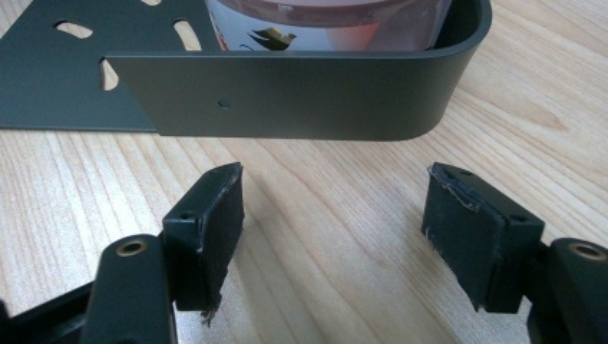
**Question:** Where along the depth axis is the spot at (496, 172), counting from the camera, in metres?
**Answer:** approximately 0.115 metres

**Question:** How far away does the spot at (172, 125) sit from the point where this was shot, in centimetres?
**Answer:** approximately 12.2 centimetres

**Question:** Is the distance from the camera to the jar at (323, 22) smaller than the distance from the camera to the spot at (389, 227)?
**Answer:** yes

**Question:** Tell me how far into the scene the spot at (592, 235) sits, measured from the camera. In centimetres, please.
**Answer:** approximately 10.2 centimetres

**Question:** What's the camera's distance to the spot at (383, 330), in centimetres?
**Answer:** approximately 9.1 centimetres

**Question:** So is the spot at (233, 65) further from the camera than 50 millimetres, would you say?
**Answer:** yes

